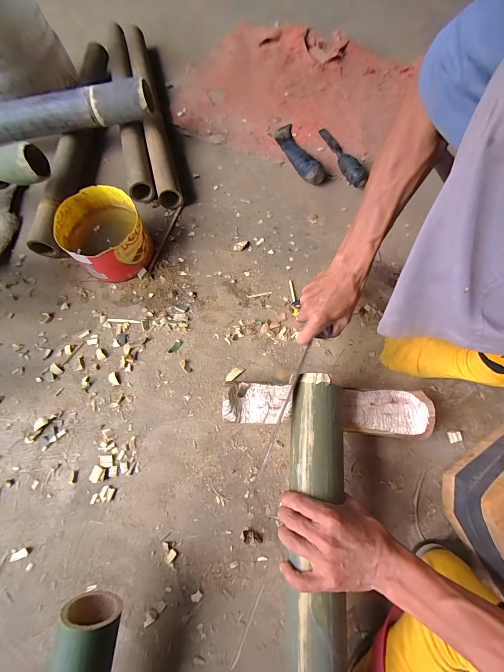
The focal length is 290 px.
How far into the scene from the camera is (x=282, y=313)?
0.54m

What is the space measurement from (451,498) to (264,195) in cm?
64.6

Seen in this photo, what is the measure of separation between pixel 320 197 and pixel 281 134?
20.5 cm

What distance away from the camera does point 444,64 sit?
264 mm

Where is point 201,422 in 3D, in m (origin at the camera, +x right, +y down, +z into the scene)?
(-0.085, 0.144, 0.483)

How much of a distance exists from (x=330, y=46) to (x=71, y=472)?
109.9cm

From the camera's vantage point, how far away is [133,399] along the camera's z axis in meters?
0.50

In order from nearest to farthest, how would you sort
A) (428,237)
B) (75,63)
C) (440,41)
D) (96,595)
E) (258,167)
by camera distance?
(428,237) < (440,41) < (96,595) < (258,167) < (75,63)

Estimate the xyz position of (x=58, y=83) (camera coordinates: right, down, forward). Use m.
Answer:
(-0.472, -0.616, 0.704)

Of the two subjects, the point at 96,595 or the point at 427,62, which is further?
the point at 96,595

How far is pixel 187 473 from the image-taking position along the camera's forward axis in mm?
456

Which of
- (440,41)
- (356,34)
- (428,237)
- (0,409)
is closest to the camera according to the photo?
(428,237)

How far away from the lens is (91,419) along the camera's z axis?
0.49 metres

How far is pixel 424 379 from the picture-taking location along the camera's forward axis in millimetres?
491

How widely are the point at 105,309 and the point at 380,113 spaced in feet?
2.51

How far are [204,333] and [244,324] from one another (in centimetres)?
7.8

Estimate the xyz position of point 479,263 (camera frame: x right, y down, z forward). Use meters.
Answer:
(0.187, -0.059, 0.236)

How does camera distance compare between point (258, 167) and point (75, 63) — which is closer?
point (258, 167)

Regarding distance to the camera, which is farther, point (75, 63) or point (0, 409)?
point (75, 63)

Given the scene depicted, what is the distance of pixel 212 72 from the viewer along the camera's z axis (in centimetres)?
76.1

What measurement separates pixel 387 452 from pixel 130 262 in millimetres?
558

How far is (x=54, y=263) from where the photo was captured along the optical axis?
60.5 cm

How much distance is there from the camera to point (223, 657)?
37.6 centimetres
